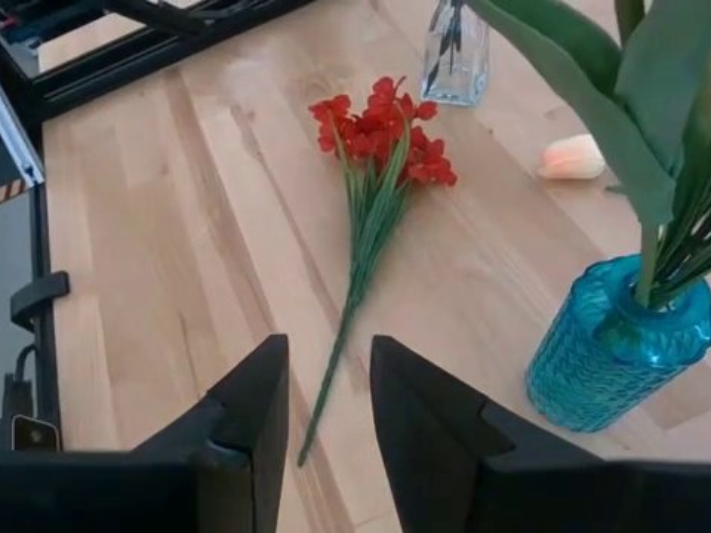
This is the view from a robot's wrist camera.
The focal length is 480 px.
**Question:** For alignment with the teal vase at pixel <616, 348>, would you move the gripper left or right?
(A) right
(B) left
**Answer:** A

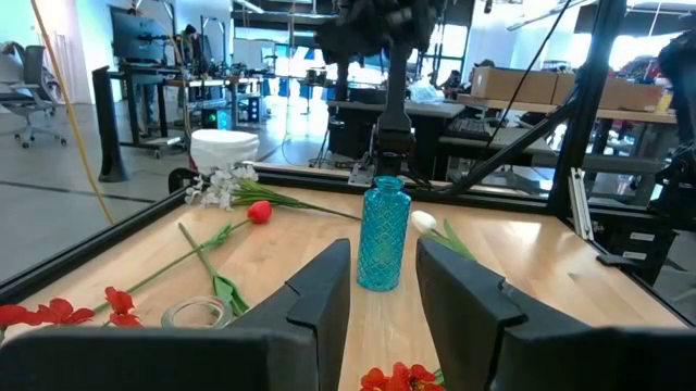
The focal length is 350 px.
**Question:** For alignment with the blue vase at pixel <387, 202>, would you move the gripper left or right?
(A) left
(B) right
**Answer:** B

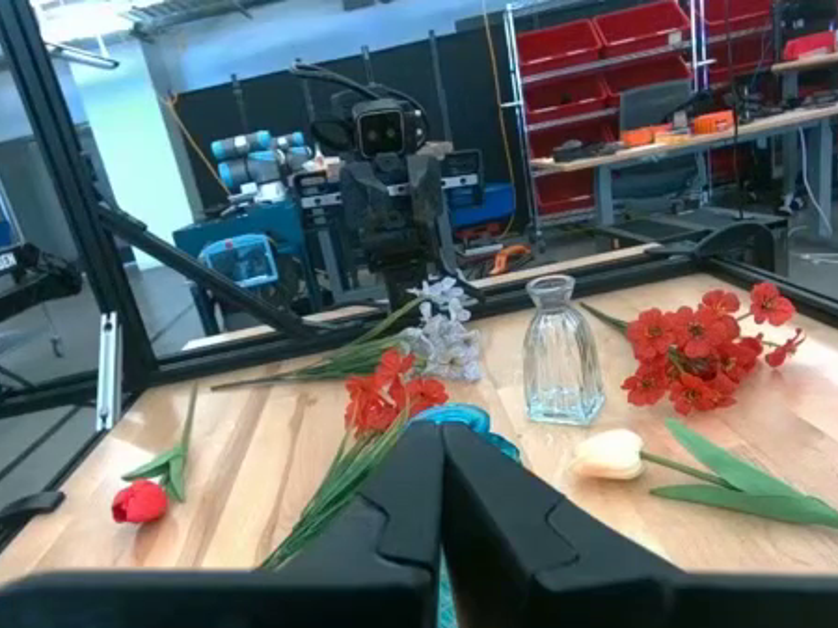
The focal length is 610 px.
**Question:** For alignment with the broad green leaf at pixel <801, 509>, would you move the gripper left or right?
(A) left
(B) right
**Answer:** B

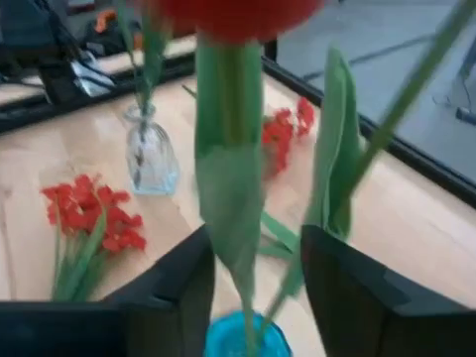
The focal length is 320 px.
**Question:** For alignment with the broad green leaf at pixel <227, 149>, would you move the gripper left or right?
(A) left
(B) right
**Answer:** A

